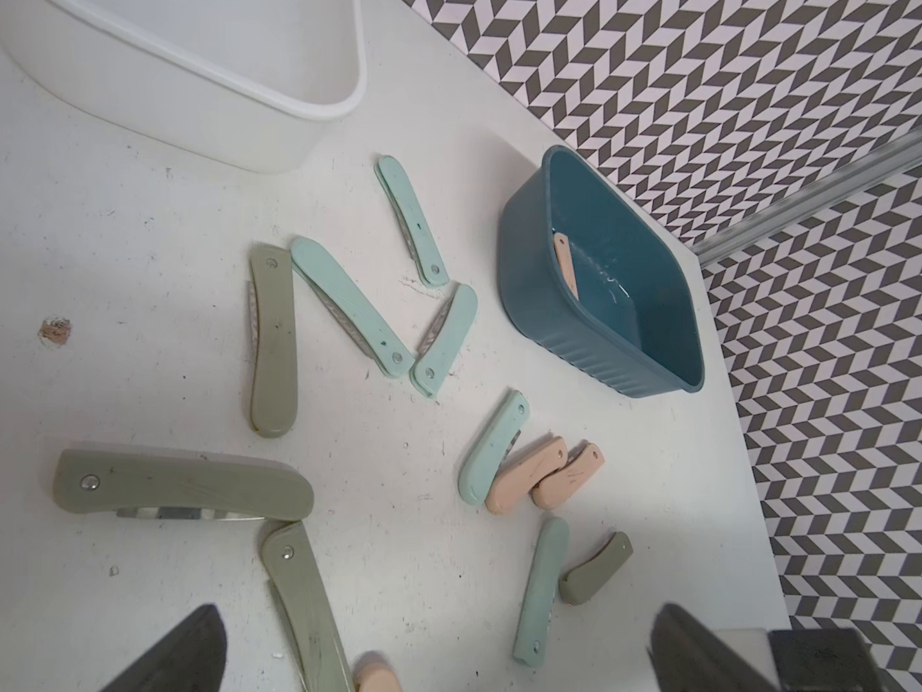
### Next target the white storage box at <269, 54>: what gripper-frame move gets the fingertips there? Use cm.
left by 10.0, up by 13.6, forward by 28.6

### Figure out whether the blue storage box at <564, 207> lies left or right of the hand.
right

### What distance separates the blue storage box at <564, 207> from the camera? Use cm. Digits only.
42.6

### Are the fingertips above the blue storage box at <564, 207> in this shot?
no

